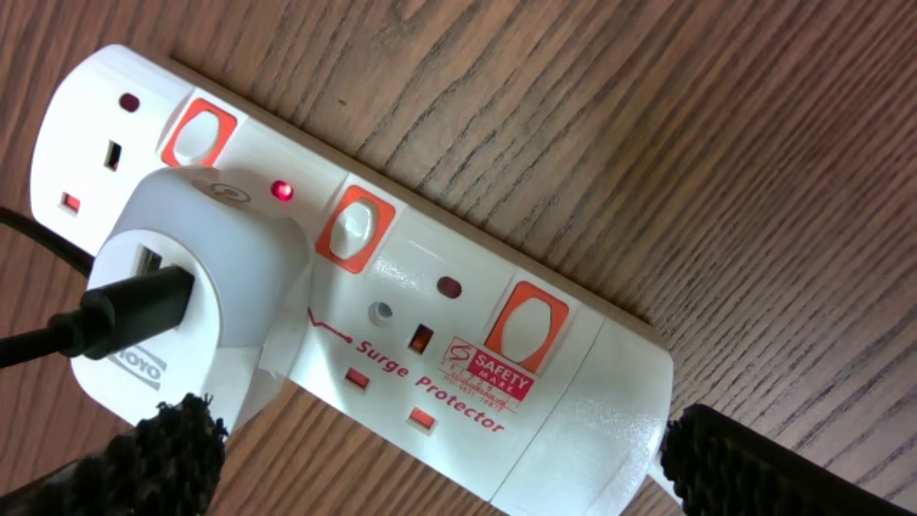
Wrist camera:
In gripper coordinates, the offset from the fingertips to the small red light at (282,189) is 4.8 cm to the left, 3.4 cm up and 5.4 cm forward.
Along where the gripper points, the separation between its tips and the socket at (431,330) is 3.6 cm.
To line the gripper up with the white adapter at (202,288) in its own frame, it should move 5.5 cm to the left and 2.3 cm up.
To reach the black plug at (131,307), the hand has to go left.
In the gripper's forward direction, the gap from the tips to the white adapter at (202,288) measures 1.7 cm.
